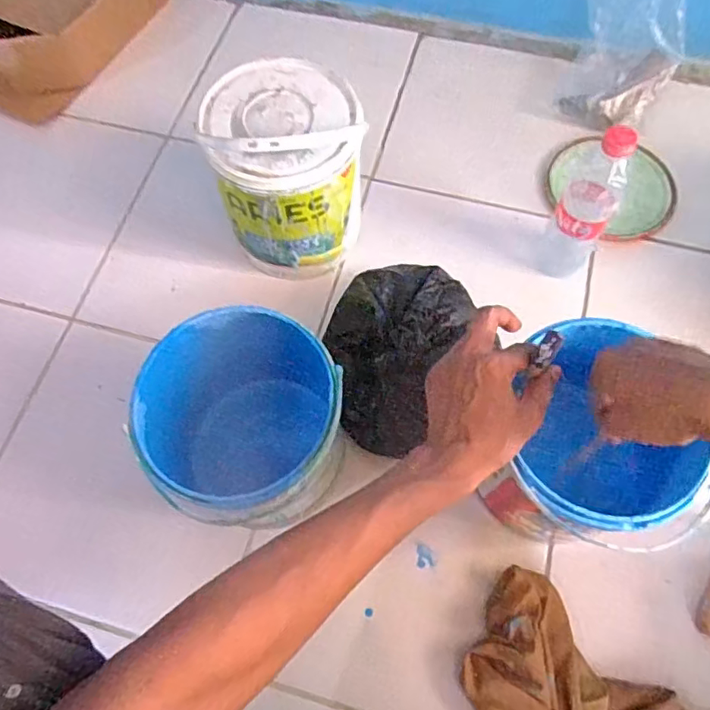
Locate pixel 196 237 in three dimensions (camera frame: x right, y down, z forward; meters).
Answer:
(-0.241, -0.178, 0.862)

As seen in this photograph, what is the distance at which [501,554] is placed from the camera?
0.59 metres

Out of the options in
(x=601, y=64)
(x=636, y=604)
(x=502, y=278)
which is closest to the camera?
(x=636, y=604)

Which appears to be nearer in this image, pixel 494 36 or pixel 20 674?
pixel 20 674

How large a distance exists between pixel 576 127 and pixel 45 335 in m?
0.75

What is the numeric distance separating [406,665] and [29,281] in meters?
0.64

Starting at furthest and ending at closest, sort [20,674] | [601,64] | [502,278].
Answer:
[601,64]
[502,278]
[20,674]

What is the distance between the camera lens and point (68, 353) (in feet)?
2.25

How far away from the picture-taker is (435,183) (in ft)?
2.59

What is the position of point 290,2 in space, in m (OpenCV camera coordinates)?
(-0.105, -0.571, 0.918)

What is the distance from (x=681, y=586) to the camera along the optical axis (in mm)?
571

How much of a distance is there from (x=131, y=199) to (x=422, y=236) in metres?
0.40

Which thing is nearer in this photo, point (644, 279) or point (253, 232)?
point (253, 232)

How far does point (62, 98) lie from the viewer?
2.810 feet

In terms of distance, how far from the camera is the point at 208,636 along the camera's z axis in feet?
1.00

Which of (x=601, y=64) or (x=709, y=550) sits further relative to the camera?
(x=601, y=64)

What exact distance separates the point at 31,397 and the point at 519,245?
0.63m

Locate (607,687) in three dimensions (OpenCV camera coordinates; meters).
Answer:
(0.232, 0.306, 0.521)

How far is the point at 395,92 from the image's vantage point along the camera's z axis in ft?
2.76

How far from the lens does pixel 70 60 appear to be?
33.31 inches

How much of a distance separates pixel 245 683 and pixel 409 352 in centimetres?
33.4

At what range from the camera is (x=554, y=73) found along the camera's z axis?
0.84 meters
